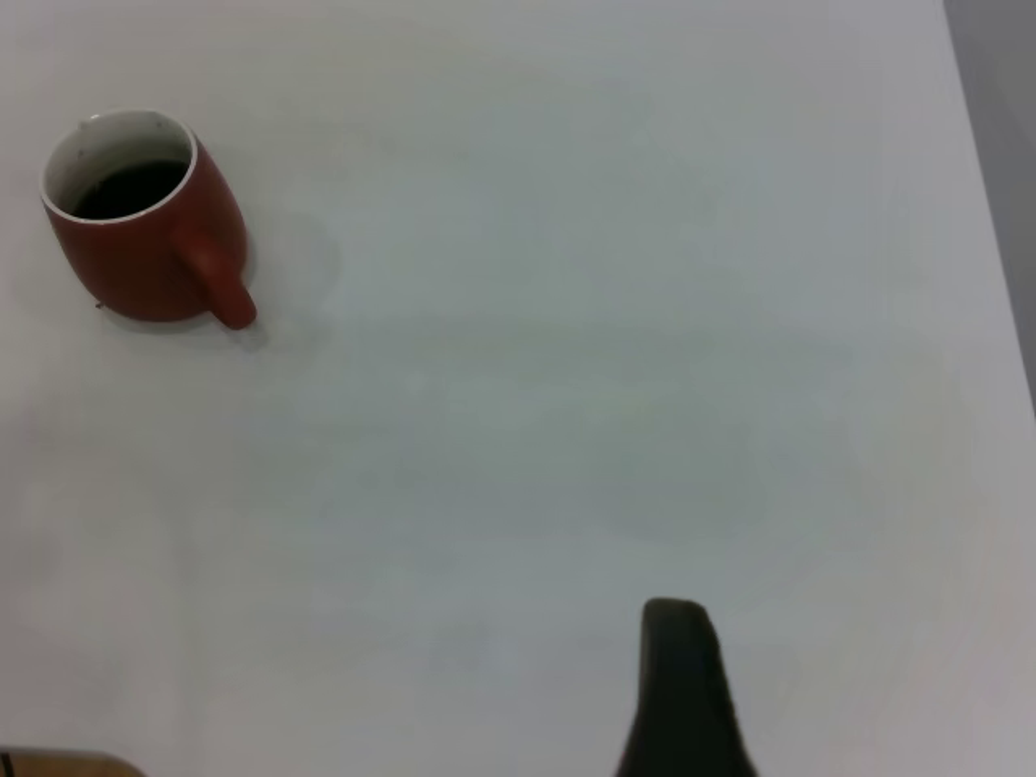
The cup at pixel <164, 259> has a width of 9 centimetres.
